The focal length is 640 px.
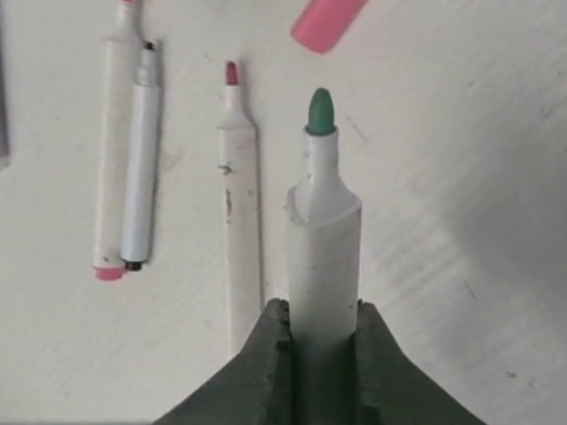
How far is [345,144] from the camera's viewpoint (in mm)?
195

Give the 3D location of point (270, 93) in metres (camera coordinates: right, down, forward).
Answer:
(-0.004, -0.038, 0.207)

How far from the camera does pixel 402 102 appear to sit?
0.182 meters

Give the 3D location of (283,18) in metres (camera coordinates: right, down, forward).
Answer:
(0.000, -0.060, 0.199)

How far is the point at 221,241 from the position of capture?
9.06 inches

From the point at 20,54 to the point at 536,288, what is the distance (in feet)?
0.729

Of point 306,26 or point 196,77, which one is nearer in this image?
point 306,26

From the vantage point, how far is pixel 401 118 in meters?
0.183

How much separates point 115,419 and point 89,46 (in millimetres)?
159

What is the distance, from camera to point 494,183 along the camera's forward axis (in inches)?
6.74

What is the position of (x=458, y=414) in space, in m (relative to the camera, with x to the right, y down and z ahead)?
(0.023, 0.027, 0.081)

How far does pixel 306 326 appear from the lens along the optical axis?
0.393ft

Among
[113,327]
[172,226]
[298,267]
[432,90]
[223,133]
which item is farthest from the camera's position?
[113,327]

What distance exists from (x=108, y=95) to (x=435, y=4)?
121 mm

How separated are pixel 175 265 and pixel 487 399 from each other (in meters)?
0.124

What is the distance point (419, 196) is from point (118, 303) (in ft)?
0.470

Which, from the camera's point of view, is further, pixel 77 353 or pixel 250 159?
pixel 77 353

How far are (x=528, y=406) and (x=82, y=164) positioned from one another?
0.624 ft

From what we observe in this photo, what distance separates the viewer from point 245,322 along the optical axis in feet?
0.732

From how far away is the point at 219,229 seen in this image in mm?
230

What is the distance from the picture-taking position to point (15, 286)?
308 mm

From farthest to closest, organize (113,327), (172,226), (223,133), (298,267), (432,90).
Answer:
(113,327) → (172,226) → (223,133) → (432,90) → (298,267)

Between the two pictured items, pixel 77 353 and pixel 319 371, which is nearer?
pixel 319 371
